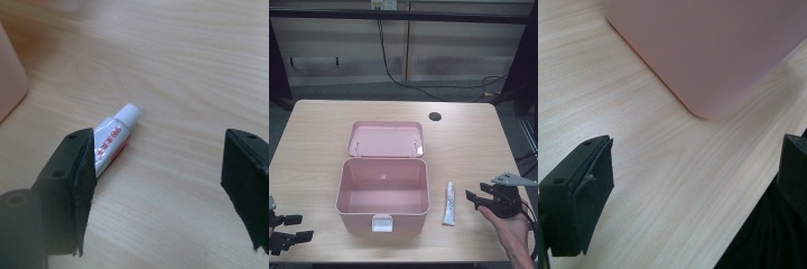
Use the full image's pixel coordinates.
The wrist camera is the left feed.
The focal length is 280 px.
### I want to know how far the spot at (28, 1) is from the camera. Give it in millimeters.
roughly 302 millimetres

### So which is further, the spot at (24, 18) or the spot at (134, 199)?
the spot at (24, 18)

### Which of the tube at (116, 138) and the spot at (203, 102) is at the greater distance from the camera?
the spot at (203, 102)

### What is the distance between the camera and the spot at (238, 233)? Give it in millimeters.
roughly 155 millimetres

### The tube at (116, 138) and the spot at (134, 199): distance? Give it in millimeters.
roughly 40 millimetres

